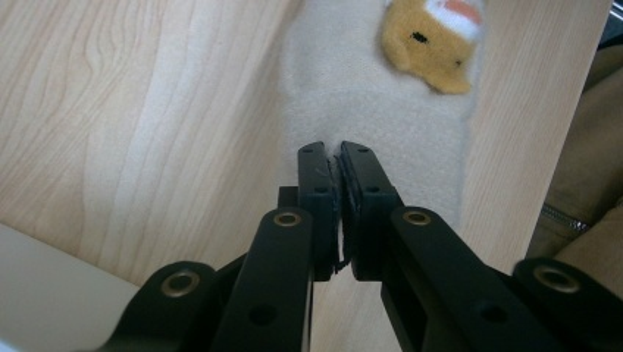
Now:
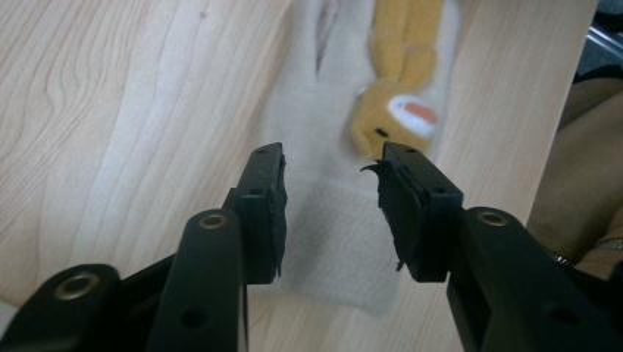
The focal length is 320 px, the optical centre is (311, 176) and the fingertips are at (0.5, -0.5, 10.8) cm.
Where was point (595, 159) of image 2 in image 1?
[618, 121]
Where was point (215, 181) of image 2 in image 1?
[245, 139]
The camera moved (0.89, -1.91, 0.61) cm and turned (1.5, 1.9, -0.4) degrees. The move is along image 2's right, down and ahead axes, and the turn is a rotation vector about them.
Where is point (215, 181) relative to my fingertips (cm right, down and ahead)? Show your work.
Match in image 1: (245, 139)
Lens distortion: small
Without the rotation = (245, 139) rotated by (-1.5, -1.9, 0.4) degrees = (234, 147)
Shift in y = 147 − 181 = -34 px
Pixels from centre = 147 − 176 = -29 px
Depth = (focal length × move down − pixels from centre × move ahead) ÷ shift = (320 × (-1.91) − (-29) × 0.61) ÷ (-34) = (-611.2 − (-17.69)) ÷ (-34) = -593.51 ÷ (-34) = 17.5 cm
Right of the camera = (x − centre x) × depth ÷ focal length = (215 − 311) × 17.5 ÷ 320 = -5.2 cm
Down from the camera = (y − centre y) × depth ÷ focal length = (181 − 176) × 17.5 ÷ 320 = 0.3 cm
From the fingertips = (right, down, depth) − fingertips = (-5.2, 0.3, 17.5) − (0.5, -0.5, 10.8) = (-5.7, 0.8, 6.7) cm
Between the fingers? no
